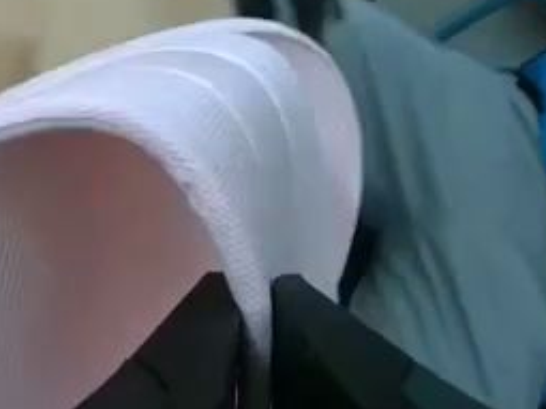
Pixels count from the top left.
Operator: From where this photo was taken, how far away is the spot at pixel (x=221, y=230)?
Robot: about 9.3 centimeters
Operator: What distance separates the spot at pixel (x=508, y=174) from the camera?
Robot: about 74.7 centimeters
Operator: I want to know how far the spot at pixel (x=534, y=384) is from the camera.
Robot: about 70.3 centimeters
